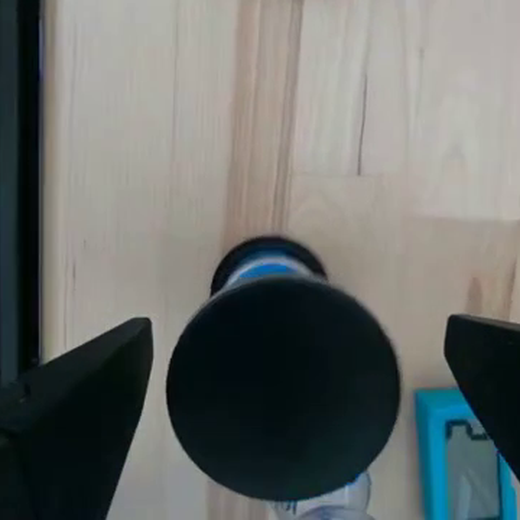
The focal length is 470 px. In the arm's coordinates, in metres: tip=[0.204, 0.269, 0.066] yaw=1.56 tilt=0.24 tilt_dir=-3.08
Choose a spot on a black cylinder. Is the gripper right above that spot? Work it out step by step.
Black cylinder: at (282, 379)
Spot straight below the gripper: (308, 340)
Error right in the image ≈ -0.006 m
Error up in the image ≈ -0.002 m
Image right, in the arm's axes = (cos(yaw), sin(yaw)) = (cos(1.56), sin(1.56)) = (0.011, 1.000)
Image up, in the arm's axes = (-sin(yaw), cos(yaw)) = (-1.000, 0.011)
Move = error right × image right + error up × image up = -0.006 × (0.011, 1.000) + (-0.002) × (-1.000, 0.011) = (0.002, -0.006) m
Target = tip + move = (0.204, 0.269) + (0.002, -0.006) = (0.206, 0.263) m
Distance to move = √(0.002² + (-0.006)²) = 0.006 m
Lined up (within 0.02 m)? 0.006 < 0.02, so yes
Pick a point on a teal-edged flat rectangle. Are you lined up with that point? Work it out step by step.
Teal-edged flat rectangle: at (458, 462)
Spot straight below the gripper: (308, 340)
Error right in the image ≈ 0.067 m
Error up in the image ≈ -0.071 m
Image right, in the arm's axes = (cos(yaw), sin(yaw)) = (cos(1.56), sin(1.56)) = (0.011, 1.000)
Image up, in the arm's axes = (-sin(yaw), cos(yaw)) = (-1.000, 0.011)
Move = error right × image right + error up × image up = 0.067 × (0.011, 1.000) + (-0.071) × (-1.000, 0.011) = (0.072, 0.066) m
Target = tip + move = (0.204, 0.269) + (0.072, 0.066) = (0.276, 0.335) m
Distance to move = √(0.072² + 0.066²) = 0.098 m
Lined up (within 0.02 m)? 0.098 ≥ 0.02, so no
